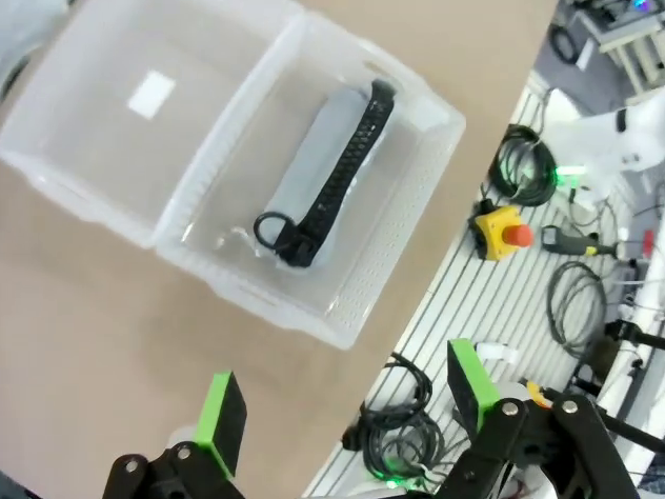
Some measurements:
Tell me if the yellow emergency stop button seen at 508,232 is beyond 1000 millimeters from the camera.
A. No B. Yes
A
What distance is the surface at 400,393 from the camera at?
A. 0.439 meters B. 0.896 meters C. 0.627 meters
C
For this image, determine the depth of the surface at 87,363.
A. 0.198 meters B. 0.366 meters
B
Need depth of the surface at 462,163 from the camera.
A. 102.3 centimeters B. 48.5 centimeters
B
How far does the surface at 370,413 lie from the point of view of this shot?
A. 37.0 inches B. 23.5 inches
B
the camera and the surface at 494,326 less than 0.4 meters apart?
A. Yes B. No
B
